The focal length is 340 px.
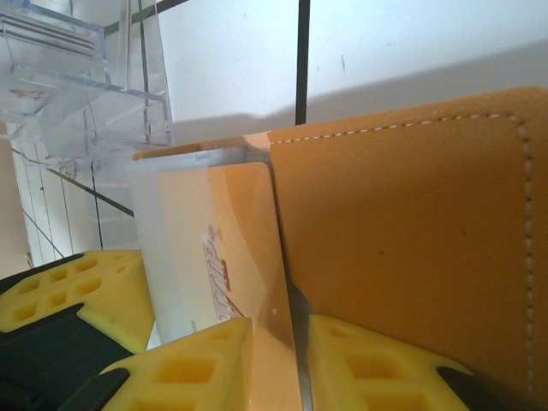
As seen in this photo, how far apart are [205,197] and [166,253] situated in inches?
1.54

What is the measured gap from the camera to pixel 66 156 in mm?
274

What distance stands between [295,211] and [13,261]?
0.692m

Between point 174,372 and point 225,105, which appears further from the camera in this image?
point 225,105

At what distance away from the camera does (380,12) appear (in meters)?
0.073

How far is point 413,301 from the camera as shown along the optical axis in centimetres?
6.8

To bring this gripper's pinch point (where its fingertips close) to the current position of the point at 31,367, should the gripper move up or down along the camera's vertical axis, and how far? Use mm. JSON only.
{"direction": "down", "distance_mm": 23}

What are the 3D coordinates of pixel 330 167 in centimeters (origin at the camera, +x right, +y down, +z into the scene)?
(1.3, -0.9, 7.6)

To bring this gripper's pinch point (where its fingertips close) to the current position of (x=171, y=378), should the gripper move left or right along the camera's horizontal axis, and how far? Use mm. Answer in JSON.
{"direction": "left", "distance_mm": 23}

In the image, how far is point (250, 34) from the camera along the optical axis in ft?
0.337

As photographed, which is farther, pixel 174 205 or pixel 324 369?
pixel 174 205

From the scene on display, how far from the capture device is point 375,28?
7.4 centimetres

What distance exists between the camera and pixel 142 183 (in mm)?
126

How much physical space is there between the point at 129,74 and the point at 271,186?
0.120m

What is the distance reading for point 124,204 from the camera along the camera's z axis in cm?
20.7

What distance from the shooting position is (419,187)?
63 millimetres

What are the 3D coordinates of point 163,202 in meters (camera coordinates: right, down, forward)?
(-0.038, -0.002, 0.118)

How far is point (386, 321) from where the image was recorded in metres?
0.074

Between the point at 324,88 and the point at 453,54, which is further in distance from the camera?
the point at 324,88

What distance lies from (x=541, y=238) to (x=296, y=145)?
0.051 m

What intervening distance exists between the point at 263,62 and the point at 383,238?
0.210 feet

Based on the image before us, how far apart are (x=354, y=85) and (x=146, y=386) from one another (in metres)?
0.077

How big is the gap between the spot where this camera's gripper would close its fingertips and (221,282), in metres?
0.024

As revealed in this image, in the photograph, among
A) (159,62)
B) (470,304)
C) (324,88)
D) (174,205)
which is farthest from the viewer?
(159,62)

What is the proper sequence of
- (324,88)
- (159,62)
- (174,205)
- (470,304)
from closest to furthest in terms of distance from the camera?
1. (470,304)
2. (324,88)
3. (174,205)
4. (159,62)

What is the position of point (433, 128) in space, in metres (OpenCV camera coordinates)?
(0.029, -0.014, 0.060)

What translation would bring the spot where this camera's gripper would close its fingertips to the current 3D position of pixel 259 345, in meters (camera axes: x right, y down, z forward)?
(-0.006, 0.005, 0.004)
